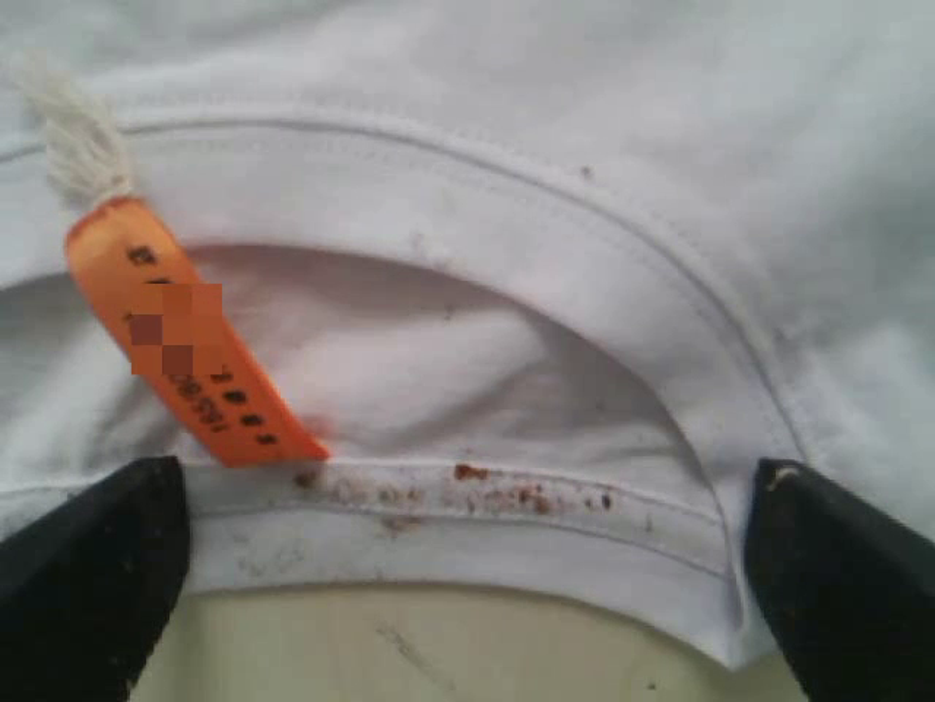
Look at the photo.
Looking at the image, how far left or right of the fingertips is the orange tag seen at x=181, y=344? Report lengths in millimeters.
Around 42 millimeters to the left.
